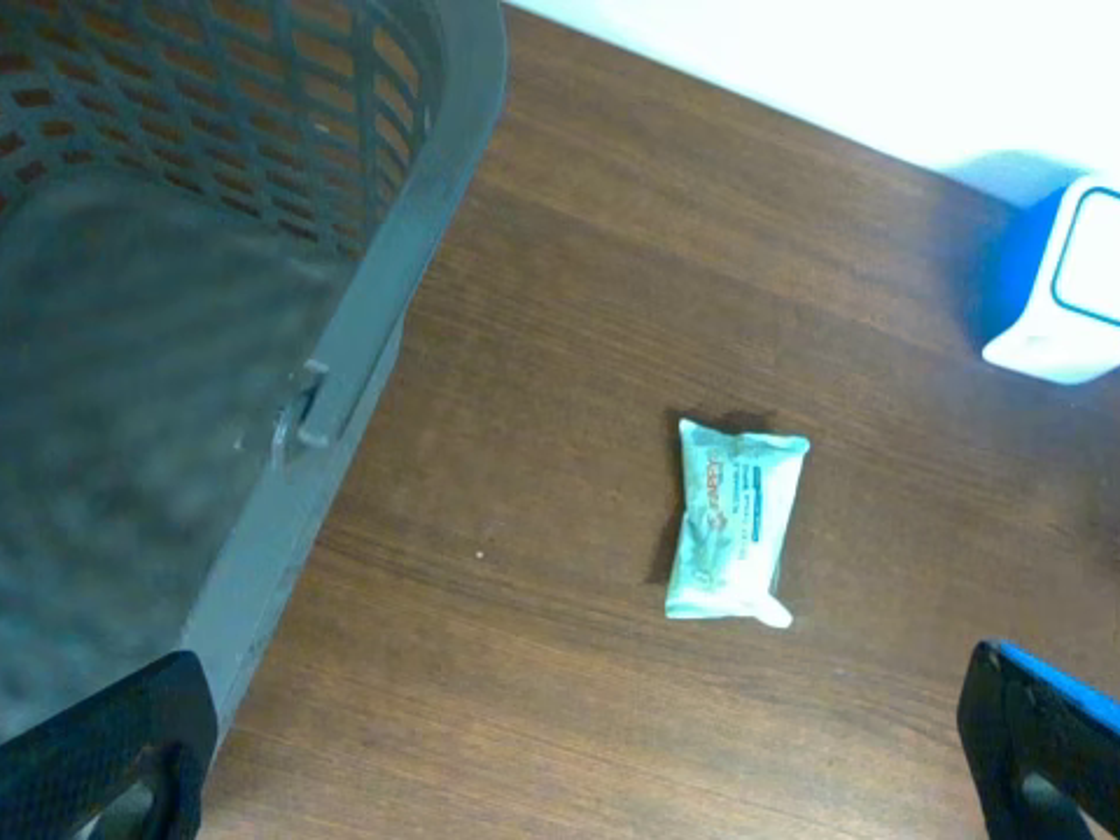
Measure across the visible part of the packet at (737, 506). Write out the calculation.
Actual size: about 11.8 cm
Edges: (727, 615), (744, 434)
Size in the image = sqrt((744 - 727)^2 + (615 - 434)^2) = 182 px
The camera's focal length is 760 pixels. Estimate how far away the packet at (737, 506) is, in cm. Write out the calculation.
Distance from the camera = focal length * actual size / size in the image = 760 * 11.8 / 182 = 49.3 cm
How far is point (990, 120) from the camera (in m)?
0.537
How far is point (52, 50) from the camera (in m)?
0.362
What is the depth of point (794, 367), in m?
0.542
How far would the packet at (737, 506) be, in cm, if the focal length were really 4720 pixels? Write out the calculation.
Distance from the camera = focal length * actual size / size in the image = 4720 * 11.8 / 182 = 306.0 cm
